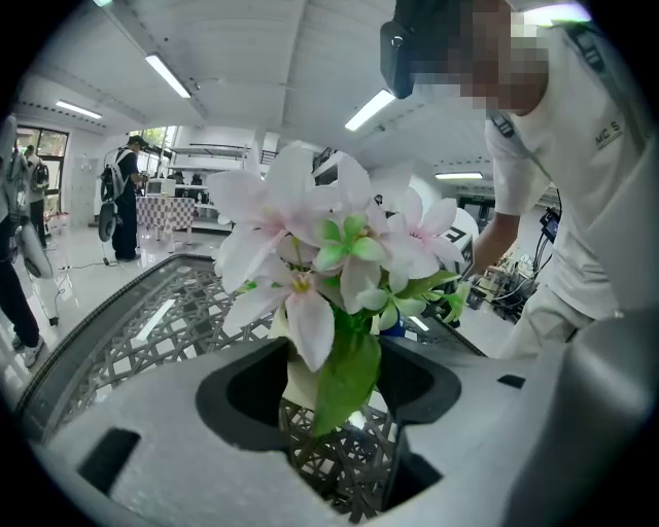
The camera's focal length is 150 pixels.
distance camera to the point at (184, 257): 0.31 m
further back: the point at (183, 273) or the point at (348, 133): the point at (348, 133)
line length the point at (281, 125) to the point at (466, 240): 4.47 m
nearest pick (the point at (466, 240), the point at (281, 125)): the point at (466, 240)
